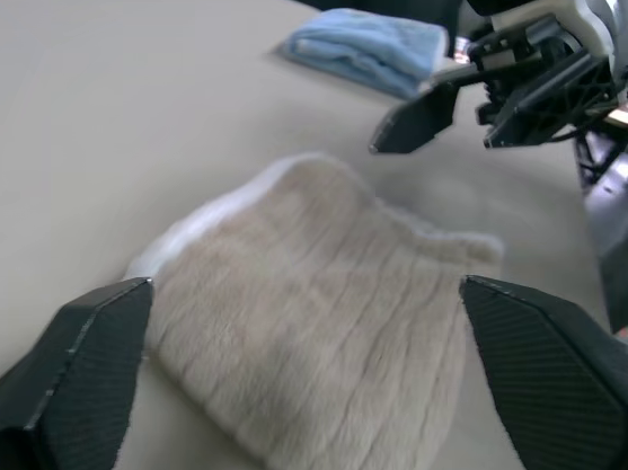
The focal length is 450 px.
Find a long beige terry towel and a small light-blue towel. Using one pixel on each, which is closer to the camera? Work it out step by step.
Long beige terry towel: at (308, 321), depth ≈ 18.4 cm
Small light-blue towel: at (388, 54), depth ≈ 45.0 cm
Depths: 18.4 < 45.0
Closer: long beige terry towel
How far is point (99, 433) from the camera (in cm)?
7.0
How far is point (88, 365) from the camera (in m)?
0.068
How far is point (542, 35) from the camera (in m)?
0.222
